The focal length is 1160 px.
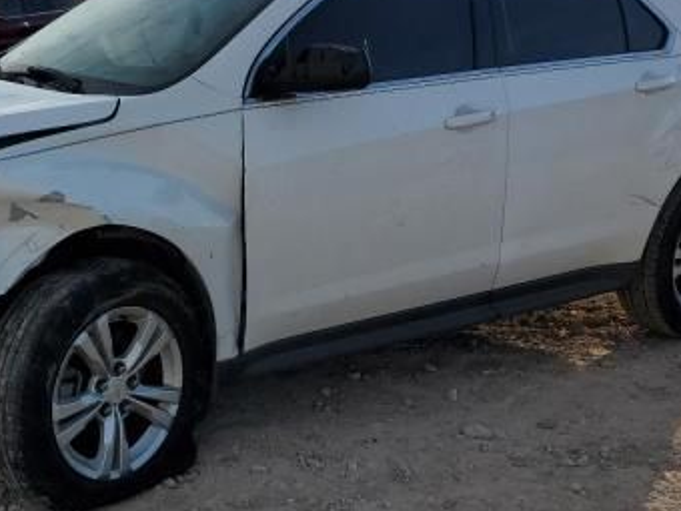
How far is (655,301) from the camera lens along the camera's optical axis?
17.8ft

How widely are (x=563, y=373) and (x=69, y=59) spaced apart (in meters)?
2.52

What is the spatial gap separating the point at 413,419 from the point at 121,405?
4.34 ft

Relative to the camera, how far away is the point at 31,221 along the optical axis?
3.41 m

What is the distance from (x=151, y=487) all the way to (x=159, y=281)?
692 millimetres

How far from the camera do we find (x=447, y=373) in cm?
509

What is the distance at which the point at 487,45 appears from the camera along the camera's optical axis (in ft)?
15.2

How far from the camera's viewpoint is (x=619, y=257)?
5.22 metres

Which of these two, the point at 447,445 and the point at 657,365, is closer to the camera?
the point at 447,445

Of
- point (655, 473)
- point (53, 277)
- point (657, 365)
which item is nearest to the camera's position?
point (53, 277)

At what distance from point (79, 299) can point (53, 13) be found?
58.2 feet

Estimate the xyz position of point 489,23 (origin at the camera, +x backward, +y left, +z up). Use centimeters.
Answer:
(-465, -59, 92)

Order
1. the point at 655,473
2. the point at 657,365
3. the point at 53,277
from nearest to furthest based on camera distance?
the point at 53,277 → the point at 655,473 → the point at 657,365

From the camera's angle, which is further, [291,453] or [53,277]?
[291,453]

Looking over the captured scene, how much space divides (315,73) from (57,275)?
1.09 m

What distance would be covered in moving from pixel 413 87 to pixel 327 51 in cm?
59

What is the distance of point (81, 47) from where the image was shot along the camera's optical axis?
4.37 meters

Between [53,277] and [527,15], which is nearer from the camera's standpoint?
[53,277]

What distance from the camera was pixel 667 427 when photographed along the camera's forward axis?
181 inches

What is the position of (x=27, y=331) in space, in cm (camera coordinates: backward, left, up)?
(-338, 93, -23)

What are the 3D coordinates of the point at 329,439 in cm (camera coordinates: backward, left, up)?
(-431, 4, -68)

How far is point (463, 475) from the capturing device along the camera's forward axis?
4082mm

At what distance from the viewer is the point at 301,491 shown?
153 inches
